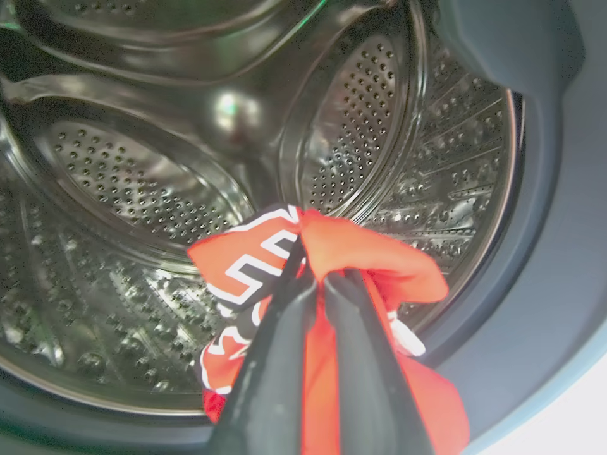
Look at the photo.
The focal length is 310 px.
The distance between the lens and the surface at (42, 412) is 172 millimeters.
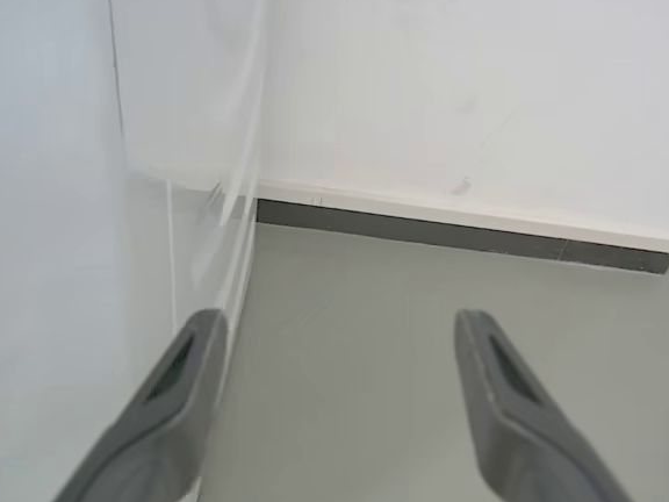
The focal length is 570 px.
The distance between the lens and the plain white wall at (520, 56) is 784 millimeters.
